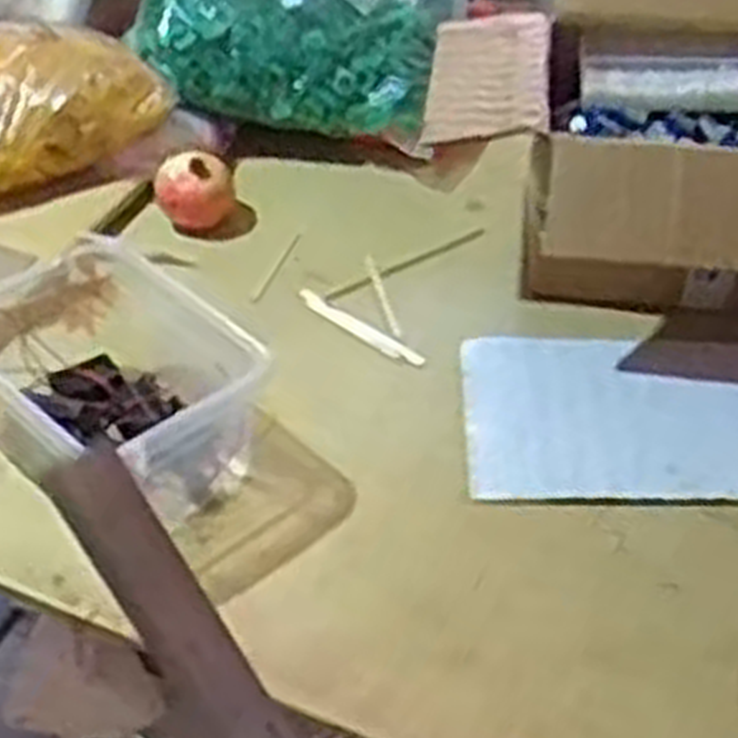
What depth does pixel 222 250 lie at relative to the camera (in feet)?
4.604

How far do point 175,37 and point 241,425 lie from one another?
54.2 centimetres

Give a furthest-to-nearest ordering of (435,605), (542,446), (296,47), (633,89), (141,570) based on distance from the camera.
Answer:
(296,47) > (633,89) > (542,446) > (435,605) > (141,570)

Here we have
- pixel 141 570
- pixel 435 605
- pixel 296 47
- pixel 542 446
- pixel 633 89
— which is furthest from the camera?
pixel 296 47

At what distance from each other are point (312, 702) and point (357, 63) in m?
0.800

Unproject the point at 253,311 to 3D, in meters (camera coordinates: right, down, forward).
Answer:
(-0.113, -0.056, 1.304)

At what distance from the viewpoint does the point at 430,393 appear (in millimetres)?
1228

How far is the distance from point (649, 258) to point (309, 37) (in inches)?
20.36

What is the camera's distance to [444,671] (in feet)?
3.220

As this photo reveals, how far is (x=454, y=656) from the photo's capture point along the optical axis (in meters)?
0.996

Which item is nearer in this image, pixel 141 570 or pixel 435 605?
pixel 141 570

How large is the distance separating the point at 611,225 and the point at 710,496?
0.895ft

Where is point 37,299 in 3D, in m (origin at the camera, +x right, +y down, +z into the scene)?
(-0.293, -0.061, 1.181)

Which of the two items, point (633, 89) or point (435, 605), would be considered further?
point (633, 89)

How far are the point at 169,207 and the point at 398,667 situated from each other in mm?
631

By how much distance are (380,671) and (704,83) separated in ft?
2.301

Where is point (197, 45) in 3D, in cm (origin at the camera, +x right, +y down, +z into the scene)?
(-19.0, -36.0, 148.8)

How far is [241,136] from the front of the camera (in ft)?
4.992

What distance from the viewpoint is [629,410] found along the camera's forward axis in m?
1.200

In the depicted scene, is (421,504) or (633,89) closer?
(421,504)

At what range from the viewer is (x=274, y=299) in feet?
4.325

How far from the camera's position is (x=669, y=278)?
1235 mm

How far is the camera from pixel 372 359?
4.145 ft
